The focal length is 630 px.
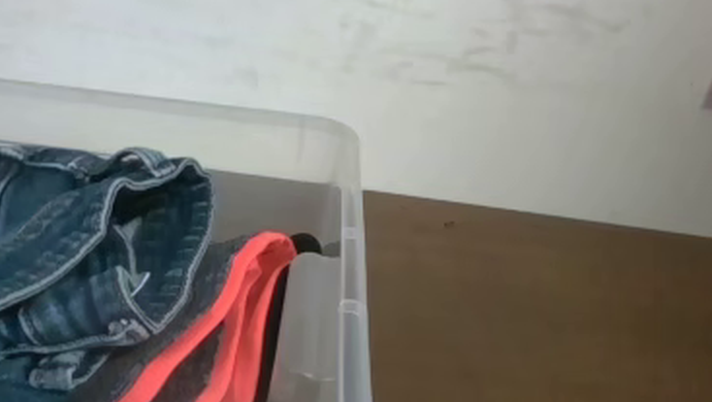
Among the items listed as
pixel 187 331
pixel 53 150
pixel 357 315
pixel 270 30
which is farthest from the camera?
pixel 270 30

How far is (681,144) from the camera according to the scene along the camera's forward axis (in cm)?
62.3

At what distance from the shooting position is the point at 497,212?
63.5 cm

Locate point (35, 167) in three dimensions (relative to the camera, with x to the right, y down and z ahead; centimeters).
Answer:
(-16.2, -1.7, 30.9)

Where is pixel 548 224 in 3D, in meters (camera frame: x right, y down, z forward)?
(0.187, 0.024, 0.628)

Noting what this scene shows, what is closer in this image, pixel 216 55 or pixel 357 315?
pixel 357 315

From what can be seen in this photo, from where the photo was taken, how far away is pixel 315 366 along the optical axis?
23.9 cm

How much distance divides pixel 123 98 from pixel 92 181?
8.7 centimetres

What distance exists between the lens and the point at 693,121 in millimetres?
614

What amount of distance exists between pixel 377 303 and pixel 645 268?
268 millimetres

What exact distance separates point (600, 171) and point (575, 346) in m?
0.245

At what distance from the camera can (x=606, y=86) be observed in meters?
0.600

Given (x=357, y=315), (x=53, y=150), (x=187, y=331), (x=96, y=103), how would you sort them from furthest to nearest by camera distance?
1. (x=96, y=103)
2. (x=53, y=150)
3. (x=187, y=331)
4. (x=357, y=315)

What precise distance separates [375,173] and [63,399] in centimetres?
45.2

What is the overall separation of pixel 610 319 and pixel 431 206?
0.665 feet

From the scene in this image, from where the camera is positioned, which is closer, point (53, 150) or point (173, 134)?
point (53, 150)

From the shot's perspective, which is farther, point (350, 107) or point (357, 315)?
point (350, 107)

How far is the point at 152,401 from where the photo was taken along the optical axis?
0.220 metres

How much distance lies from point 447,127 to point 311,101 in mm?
132

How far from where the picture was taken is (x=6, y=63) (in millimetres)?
588

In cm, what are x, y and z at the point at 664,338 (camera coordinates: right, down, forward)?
(22.6, 10.2, 47.1)

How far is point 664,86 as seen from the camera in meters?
0.600

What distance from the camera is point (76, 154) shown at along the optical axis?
0.318 m
